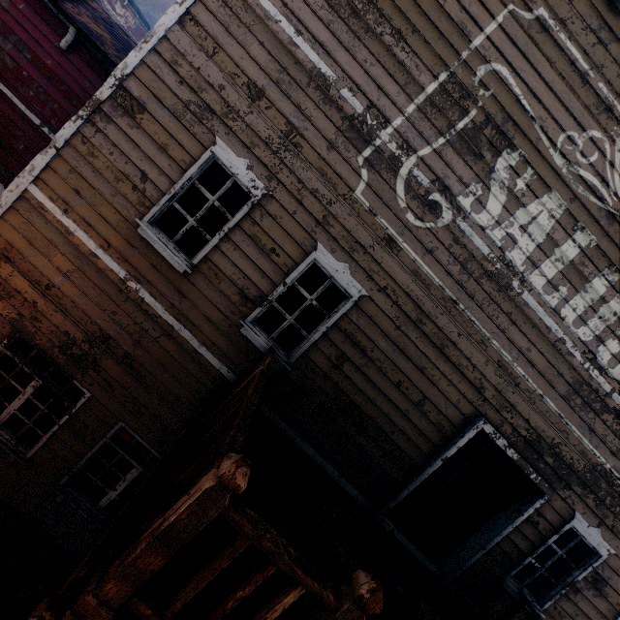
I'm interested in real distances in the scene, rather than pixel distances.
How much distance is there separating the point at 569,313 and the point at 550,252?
983 millimetres

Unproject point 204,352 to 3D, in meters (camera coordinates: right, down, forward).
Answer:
(-1.57, 0.63, 4.62)

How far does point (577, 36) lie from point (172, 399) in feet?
25.2

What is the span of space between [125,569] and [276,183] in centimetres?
421

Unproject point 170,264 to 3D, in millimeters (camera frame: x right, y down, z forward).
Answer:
(-2011, -652, 4484)

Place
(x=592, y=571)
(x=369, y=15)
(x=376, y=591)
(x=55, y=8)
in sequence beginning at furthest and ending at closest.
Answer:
(x=55, y=8) → (x=592, y=571) → (x=369, y=15) → (x=376, y=591)

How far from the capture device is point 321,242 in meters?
4.47

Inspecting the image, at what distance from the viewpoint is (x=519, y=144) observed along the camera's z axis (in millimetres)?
4387

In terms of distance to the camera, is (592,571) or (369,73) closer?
(369,73)

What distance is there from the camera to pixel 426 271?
4562 millimetres

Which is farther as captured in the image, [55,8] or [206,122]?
[55,8]

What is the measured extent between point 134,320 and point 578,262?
6622 mm

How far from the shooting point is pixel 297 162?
434 cm

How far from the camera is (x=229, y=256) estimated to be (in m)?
4.47

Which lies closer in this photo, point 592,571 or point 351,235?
point 351,235

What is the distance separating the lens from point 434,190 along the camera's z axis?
4418 mm

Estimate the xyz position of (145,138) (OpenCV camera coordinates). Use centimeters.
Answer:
(-226, -237, 427)

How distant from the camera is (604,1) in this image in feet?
13.8

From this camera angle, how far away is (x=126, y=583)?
1.56 metres

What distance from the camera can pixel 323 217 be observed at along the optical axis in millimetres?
4438

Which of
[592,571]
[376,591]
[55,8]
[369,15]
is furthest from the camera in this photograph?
[55,8]

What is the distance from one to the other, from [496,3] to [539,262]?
3555 millimetres

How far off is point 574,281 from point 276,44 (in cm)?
544
